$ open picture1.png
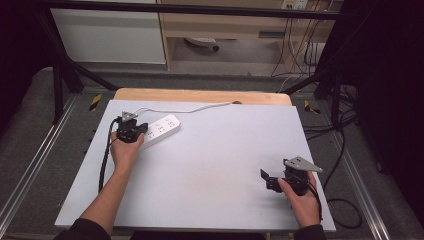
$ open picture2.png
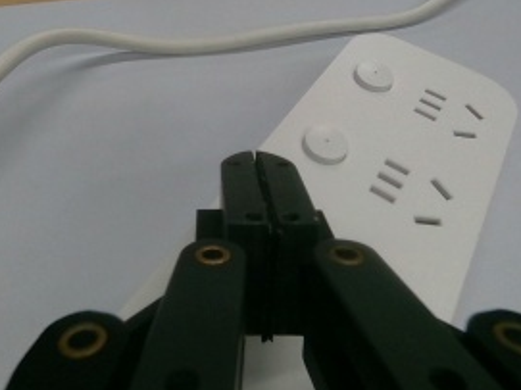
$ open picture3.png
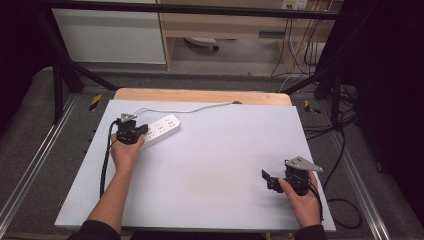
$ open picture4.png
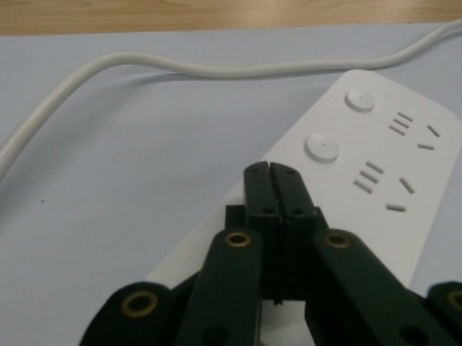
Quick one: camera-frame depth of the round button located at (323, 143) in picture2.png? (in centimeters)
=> 13.3
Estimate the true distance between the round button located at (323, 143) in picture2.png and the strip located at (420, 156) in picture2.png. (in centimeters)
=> 3.2
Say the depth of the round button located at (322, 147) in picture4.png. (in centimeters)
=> 13.2
